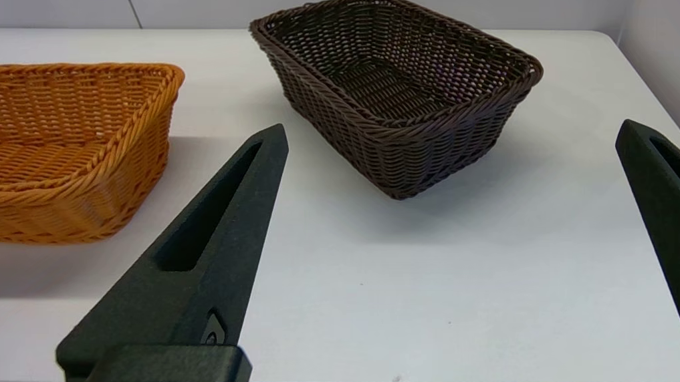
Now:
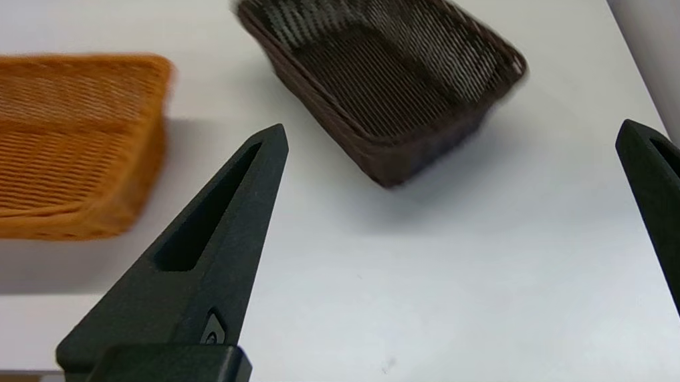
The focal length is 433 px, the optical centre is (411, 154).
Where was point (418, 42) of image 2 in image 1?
[429, 65]
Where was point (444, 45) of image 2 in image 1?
[455, 63]
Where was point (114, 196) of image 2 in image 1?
[98, 180]
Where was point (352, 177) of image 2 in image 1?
[358, 187]
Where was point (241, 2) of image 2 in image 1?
[256, 21]
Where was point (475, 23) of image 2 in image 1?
[485, 37]
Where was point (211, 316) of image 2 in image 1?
on the gripper
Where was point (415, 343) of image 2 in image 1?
[426, 355]
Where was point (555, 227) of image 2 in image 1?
[584, 234]
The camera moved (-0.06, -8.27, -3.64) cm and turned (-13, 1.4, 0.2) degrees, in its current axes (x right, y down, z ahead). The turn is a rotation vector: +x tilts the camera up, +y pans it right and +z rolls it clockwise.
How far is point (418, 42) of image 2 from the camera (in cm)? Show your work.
Same point in image 1: (429, 65)
Lens distortion: small
Without the rotation = (429, 65) rotated by (13, -1.4, -0.2) degrees = (419, -44)
Parallax in y = -44 - 42 = -86 px
Pixels from centre = -44 - 154 = -198 px
Depth = (focal length × move down - pixels from centre × move ahead) / parallax = (433 × (-8.27) - (-198) × (-3.64)) / (-86) = (-3580.91 - 720.72) / (-86) = -4301.63 / (-86) = 50.0 cm
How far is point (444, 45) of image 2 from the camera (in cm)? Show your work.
Same point in image 1: (455, 63)
Lens distortion: small
Without the rotation = (455, 63) rotated by (13, -1.4, -0.2) degrees = (447, -47)
Parallax in y = -47 - 45 = -92 px
Pixels from centre = -47 - 154 = -201 px
Depth = (focal length × move down - pixels from centre × move ahead) / parallax = (433 × (-8.27) - (-201) × (-3.64)) / (-92) = (-3580.91 - 731.64) / (-92) = -4312.55 / (-92) = 46.9 cm
